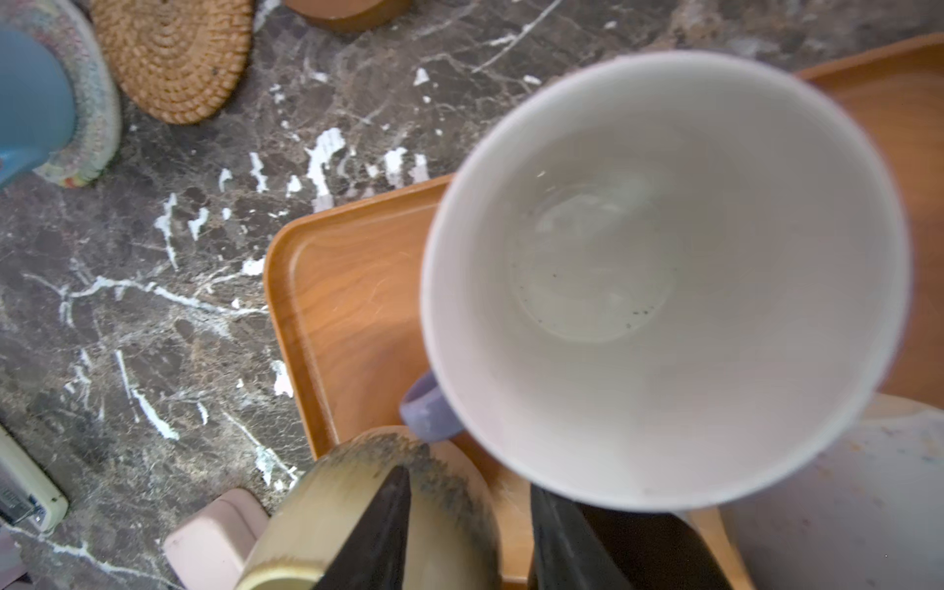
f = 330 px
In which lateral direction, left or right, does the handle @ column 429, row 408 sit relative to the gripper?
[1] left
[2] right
1
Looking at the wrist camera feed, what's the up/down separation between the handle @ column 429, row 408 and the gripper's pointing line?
up: 11 millimeters
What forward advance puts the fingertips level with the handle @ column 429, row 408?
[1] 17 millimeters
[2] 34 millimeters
1
